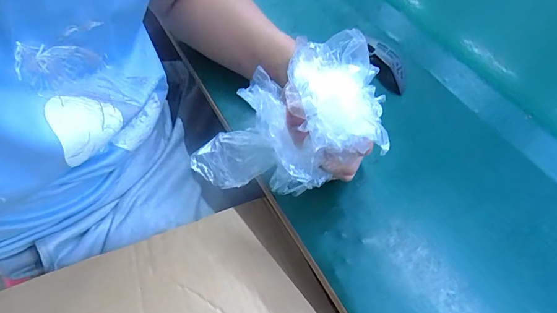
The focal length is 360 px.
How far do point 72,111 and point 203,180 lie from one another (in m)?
0.231

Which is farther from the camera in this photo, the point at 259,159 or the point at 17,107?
the point at 259,159

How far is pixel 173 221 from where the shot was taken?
44.9 centimetres

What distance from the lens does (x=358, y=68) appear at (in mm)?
302

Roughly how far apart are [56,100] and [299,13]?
1.203 feet

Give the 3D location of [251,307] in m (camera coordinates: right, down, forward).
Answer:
(-0.025, 0.143, 0.344)

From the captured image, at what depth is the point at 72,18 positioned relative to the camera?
30.0 cm

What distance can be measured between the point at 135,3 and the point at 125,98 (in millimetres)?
93

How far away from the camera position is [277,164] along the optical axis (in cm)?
35.9

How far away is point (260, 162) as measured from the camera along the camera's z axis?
365 millimetres

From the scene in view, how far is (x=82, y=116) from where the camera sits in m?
0.306

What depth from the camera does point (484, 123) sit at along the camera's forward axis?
420mm

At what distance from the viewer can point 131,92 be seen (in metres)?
0.383

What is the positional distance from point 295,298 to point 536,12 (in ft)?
2.409

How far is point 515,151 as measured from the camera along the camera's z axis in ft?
1.276

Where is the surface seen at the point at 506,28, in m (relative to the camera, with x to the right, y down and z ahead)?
(0.498, -0.281, 0.795)

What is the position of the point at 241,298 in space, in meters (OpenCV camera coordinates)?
(-0.036, 0.137, 0.351)

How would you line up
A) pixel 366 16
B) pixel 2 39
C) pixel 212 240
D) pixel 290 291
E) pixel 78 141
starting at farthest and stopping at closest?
1. pixel 366 16
2. pixel 212 240
3. pixel 290 291
4. pixel 78 141
5. pixel 2 39

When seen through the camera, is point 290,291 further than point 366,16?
No

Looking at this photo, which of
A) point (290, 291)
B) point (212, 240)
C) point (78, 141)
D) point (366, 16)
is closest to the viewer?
point (78, 141)

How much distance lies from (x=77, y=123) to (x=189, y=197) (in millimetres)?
212

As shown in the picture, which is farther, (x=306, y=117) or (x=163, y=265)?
(x=163, y=265)
